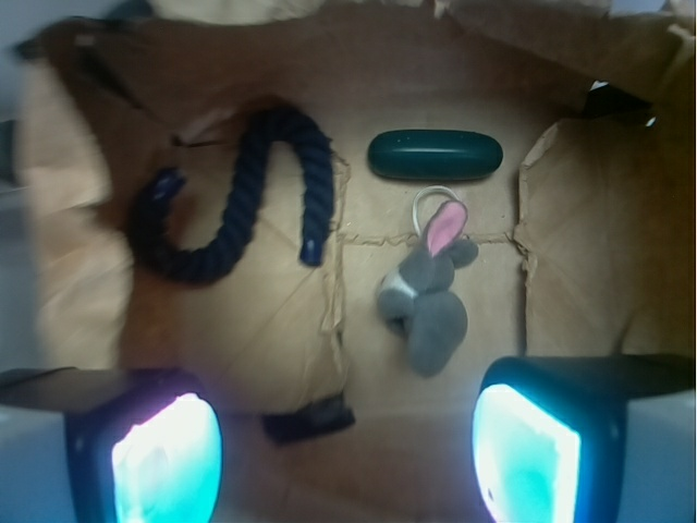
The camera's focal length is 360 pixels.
[request] Perspective aside, which is smaller, the dark green oblong capsule located at (410,153) or the pink-lined ear located at (447,226)? Format: JSON
[reply] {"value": "pink-lined ear"}
[request] On the screen, to get to the gray animal located at (417,305), which vertical direction does the pink-lined ear located at (447,226) need to take? Format: JSON
[reply] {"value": "down"}
[request] To get to the dark green oblong capsule located at (410,153), what vertical direction in the photo does the gray animal located at (417,305) need to move in? Format: JSON
[reply] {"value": "up"}
